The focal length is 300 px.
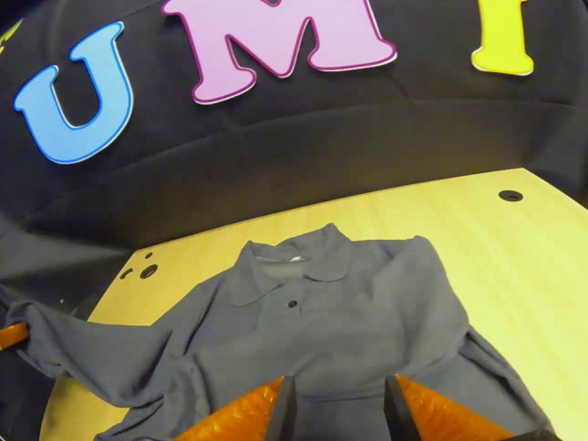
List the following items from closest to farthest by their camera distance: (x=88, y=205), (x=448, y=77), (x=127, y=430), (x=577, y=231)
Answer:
(x=127, y=430) → (x=577, y=231) → (x=448, y=77) → (x=88, y=205)

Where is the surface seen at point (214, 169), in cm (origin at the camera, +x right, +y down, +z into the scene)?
(-16.3, -12.1, 57.6)

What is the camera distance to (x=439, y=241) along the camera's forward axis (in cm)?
42.9

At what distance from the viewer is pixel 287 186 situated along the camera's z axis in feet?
2.03

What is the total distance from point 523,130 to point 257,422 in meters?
0.75

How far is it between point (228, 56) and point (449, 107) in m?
0.42

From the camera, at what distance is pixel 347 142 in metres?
0.55

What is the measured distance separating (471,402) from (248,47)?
61.7 centimetres

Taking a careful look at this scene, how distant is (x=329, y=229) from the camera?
52.6 centimetres

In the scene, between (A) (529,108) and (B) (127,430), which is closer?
(B) (127,430)

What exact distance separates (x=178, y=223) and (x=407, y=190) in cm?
54.4

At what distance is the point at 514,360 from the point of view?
20.6 centimetres

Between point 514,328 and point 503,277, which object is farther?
point 503,277

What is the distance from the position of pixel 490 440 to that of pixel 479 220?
48.0 centimetres

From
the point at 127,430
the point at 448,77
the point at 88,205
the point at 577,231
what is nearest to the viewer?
the point at 127,430

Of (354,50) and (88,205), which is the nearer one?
(354,50)

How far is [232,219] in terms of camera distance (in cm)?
68.2

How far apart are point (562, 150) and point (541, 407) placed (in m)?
0.69

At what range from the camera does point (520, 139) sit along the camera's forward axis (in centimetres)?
51.3

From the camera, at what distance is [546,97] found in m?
0.42

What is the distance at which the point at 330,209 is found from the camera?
629 mm

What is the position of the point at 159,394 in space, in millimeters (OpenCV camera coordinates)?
(-184, 240, 283)

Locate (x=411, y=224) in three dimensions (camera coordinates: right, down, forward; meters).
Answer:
(0.211, 0.005, 0.496)
